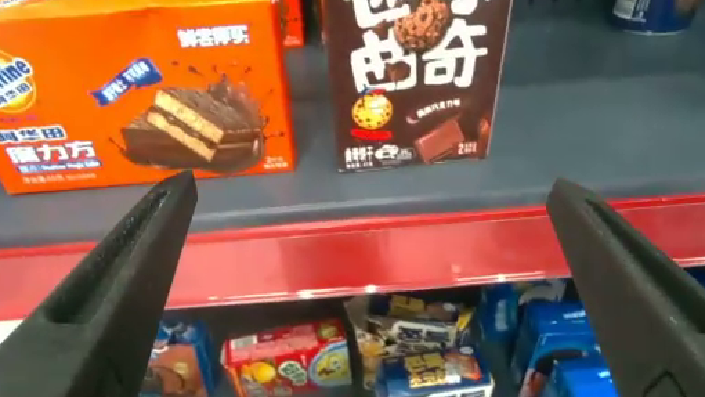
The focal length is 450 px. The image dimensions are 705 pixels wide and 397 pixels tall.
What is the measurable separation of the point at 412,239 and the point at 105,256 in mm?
162

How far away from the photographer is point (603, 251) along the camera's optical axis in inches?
3.96

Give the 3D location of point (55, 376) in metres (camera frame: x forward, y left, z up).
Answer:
(0.065, 0.044, -0.027)

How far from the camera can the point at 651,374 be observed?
84 mm

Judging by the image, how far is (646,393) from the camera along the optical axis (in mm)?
86

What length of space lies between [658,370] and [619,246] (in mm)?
26

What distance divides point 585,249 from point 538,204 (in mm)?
137

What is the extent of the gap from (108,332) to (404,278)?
17.0cm

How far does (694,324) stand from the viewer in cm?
8.3

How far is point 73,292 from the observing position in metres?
0.079

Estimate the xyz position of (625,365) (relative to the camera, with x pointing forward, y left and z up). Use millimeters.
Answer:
(92, -55, -34)

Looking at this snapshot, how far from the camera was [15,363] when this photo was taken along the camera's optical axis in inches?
2.59

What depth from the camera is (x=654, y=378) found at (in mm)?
84

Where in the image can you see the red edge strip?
[448, 245]

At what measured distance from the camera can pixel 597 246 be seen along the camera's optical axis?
10.3 cm
